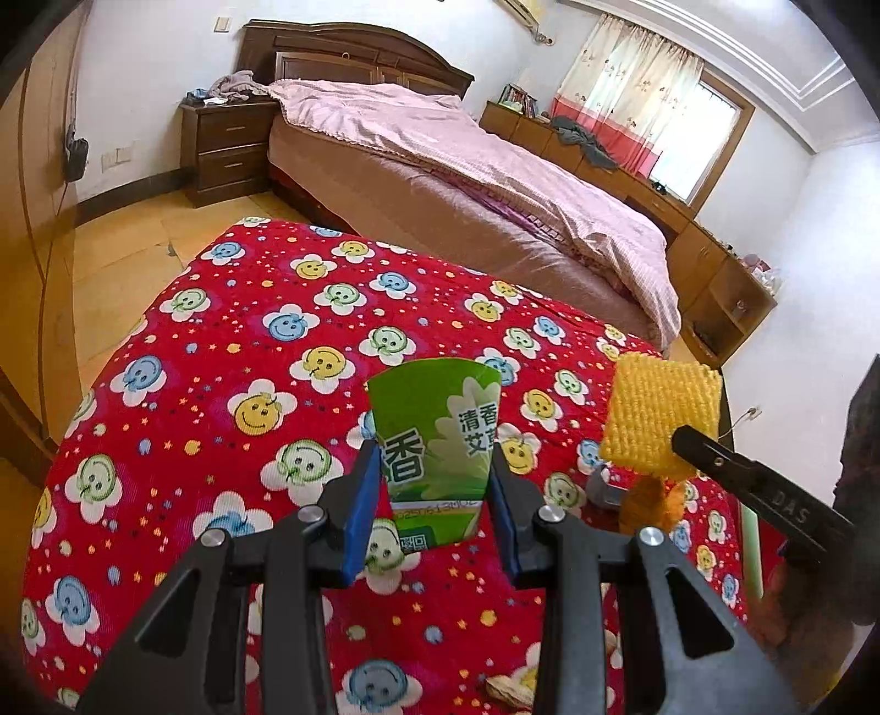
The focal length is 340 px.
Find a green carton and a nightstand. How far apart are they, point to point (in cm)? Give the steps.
Green carton: at (438, 440), depth ≈ 10.5 cm
Nightstand: at (230, 143), depth ≈ 110.1 cm
Offset across the image ≈ 141.1 cm
Depth offset = 110.1 - 10.5 = 99.6 cm
Total distance = √(offset across the image² + depth offset²) = √(141.1² + 99.6²) = 172.7 cm
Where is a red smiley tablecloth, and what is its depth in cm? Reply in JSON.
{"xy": [264, 385], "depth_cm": 18.3}
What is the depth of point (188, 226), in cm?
109.2
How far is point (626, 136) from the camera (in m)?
2.343
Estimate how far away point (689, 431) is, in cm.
15.4
